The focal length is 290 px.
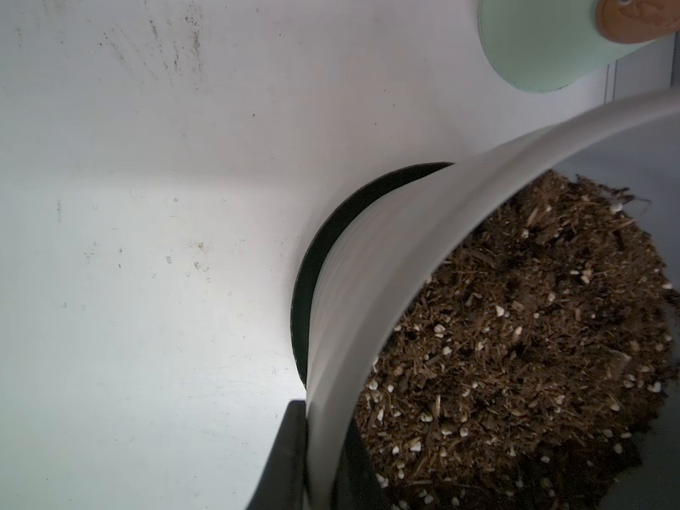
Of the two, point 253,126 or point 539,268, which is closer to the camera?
point 539,268

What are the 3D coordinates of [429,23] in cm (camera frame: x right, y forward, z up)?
(6.7, 22.2, 16.6)

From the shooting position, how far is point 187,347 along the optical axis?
22.8 cm

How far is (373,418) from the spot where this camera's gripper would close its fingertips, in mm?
72

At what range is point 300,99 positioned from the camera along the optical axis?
216 mm

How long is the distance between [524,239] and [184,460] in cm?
30.0

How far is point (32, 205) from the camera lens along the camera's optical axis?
201 mm

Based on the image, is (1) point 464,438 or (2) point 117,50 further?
(2) point 117,50

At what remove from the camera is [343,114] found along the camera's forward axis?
0.22m

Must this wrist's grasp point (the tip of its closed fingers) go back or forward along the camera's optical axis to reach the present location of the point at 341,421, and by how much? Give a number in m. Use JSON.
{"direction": "back", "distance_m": 0.029}

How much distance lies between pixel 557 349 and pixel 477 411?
0.172 feet

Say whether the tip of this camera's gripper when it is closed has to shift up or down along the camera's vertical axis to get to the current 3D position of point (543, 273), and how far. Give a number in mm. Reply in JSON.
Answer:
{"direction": "up", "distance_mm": 40}

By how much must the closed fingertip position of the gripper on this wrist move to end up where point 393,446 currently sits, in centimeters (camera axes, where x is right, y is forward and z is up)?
(3.4, 5.9, -4.6)

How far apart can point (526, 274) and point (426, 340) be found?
62 mm

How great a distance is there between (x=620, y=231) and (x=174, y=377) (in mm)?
301

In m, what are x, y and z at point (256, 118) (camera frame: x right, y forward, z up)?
(-0.065, 0.214, 0.098)

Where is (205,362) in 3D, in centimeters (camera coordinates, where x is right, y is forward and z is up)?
(-11.2, 23.1, -8.4)

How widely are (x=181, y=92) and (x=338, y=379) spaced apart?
232 mm

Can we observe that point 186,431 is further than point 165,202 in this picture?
Yes

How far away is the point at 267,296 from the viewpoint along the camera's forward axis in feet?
0.76

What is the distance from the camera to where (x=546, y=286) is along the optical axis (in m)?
0.16

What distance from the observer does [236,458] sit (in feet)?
0.80

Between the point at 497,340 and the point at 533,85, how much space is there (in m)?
0.19

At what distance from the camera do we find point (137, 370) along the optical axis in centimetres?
22.5

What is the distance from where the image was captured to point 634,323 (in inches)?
5.97
